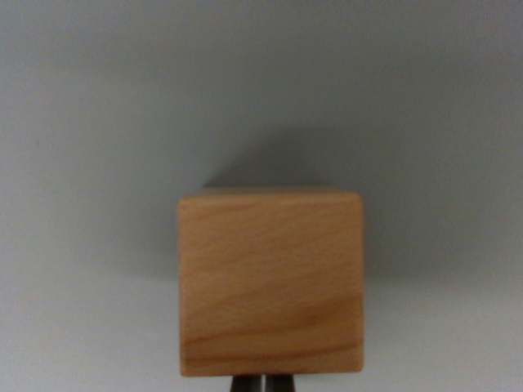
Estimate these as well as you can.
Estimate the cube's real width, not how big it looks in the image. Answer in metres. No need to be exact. 0.04 m
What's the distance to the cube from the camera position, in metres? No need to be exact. 0.12 m
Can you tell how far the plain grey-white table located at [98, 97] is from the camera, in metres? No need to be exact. 0.16 m
